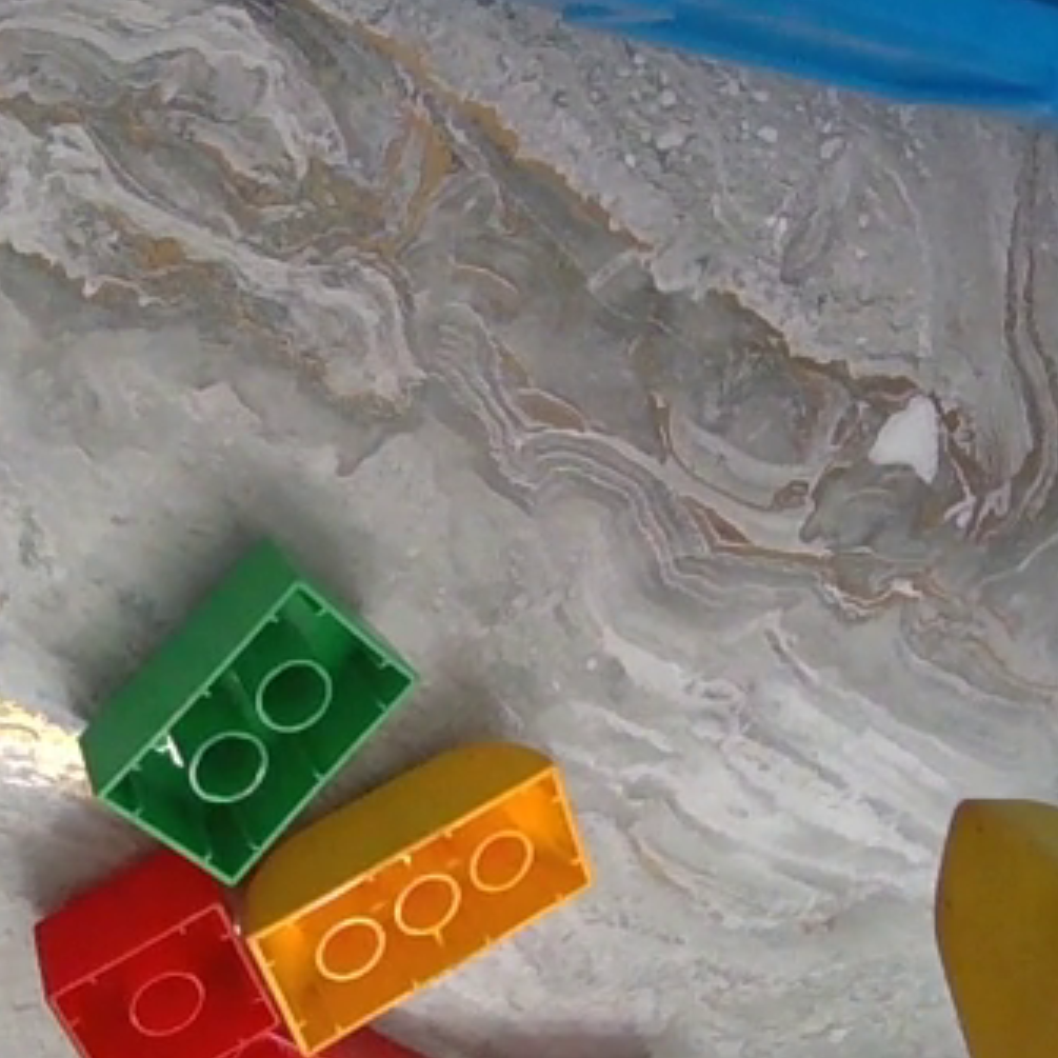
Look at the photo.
Along the camera's left-right direction, which way would the green brick at (263, 693) have to move to get closer to the orange-yellow brick at (459, 851): left or right?

Right.

If the wrist camera were rolled a half turn about its viewing axis before the shot, which side of the green brick at (263, 693) would the orange-yellow brick at (459, 851) appear on, right or left?

Left.

